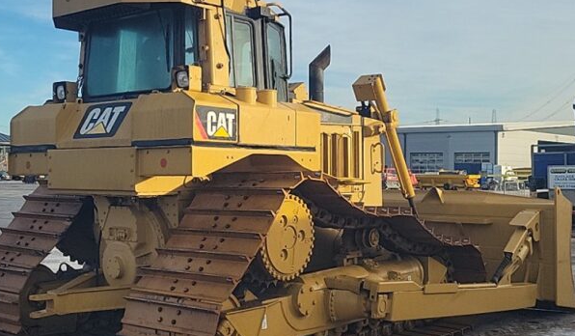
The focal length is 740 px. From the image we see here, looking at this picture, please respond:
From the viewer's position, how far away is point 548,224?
9.27 m

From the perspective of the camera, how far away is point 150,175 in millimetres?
6034

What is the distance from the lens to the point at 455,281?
29.8 feet

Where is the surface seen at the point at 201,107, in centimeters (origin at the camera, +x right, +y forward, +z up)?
(-68, 587, 48)

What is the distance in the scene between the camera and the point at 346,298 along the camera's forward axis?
22.9ft

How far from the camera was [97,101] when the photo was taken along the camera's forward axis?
7.09 metres

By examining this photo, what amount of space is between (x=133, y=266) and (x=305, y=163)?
1844 millimetres

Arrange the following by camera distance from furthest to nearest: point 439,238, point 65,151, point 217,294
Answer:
point 439,238, point 65,151, point 217,294

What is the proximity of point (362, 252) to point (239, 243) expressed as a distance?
246 cm

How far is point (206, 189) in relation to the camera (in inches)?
255

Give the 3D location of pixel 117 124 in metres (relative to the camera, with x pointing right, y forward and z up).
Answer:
(-1.48, 6.41, 0.38)

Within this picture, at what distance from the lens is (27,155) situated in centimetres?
723

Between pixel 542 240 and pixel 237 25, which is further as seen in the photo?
pixel 542 240

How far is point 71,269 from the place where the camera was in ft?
25.3

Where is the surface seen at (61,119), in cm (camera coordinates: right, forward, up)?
(-215, 697, 46)

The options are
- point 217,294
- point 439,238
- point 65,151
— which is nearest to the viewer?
point 217,294

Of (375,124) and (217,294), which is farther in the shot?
(375,124)

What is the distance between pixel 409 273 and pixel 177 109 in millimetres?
3556

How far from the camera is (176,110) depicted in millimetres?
5873

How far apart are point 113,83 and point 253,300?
2.46 m

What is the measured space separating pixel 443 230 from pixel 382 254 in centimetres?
184

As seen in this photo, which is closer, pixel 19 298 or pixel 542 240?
pixel 19 298

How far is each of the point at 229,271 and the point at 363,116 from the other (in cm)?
345
